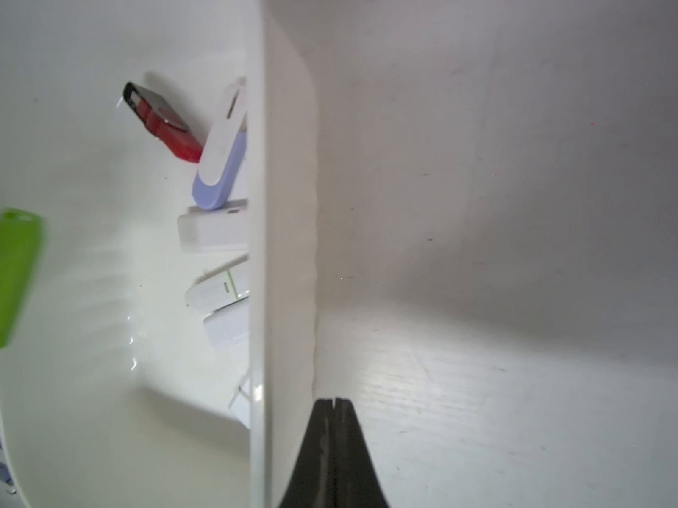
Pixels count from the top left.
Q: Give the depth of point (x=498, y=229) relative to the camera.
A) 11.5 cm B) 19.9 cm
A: A) 11.5 cm
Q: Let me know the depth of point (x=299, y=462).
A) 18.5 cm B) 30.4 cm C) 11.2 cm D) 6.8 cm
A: D) 6.8 cm
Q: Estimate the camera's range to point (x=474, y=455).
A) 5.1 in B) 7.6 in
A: A) 5.1 in
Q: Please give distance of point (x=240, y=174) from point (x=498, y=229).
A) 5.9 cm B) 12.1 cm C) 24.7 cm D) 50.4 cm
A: B) 12.1 cm
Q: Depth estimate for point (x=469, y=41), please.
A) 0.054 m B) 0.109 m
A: B) 0.109 m
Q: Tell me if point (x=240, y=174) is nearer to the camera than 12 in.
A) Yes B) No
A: A) Yes
